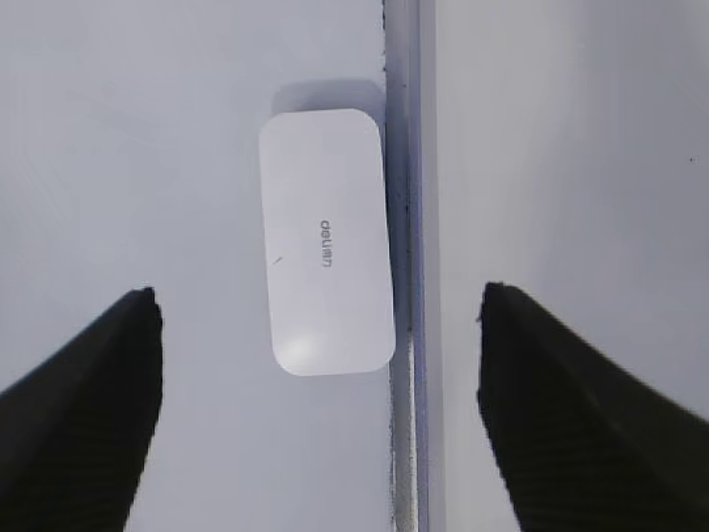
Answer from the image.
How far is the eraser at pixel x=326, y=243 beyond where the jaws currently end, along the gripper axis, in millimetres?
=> 178 millimetres.
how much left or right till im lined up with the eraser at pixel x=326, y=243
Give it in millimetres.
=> 7 millimetres right.
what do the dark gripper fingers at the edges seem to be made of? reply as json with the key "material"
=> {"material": "plastic or rubber"}
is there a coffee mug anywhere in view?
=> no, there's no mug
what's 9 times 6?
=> it's 54
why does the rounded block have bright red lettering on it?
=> the lettering is dark grey, not red
